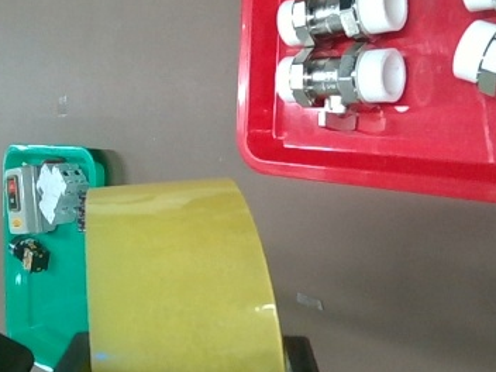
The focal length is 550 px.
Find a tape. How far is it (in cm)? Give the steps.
Pixel: (186, 338)
Edges: (92, 348), (281, 338)
Span in pixels = √((281 − 92)² + (348 − 338)²) = 189 px
Physical span ≈ 4.7 cm
Depth = focal length × physical span / span in pixels = 550 × 4.7 / 189 = 13.7 cm
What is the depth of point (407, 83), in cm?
43.0
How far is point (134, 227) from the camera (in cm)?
15.2
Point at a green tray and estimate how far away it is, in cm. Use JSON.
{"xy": [45, 300], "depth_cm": 84.2}
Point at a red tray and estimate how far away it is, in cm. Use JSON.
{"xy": [448, 141], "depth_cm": 41.0}
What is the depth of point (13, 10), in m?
0.885
